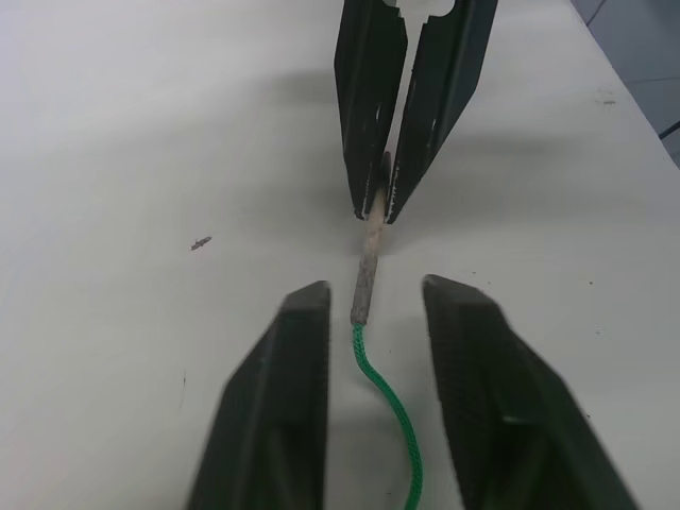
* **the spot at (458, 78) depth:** 9.7 centimetres.
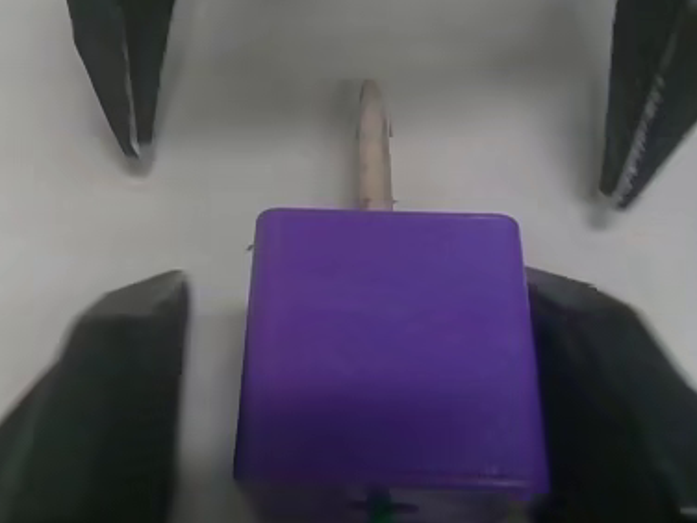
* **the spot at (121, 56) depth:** 9.4 centimetres.
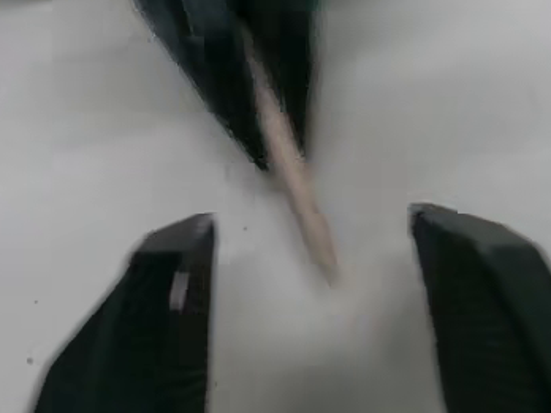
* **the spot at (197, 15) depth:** 10.6 centimetres.
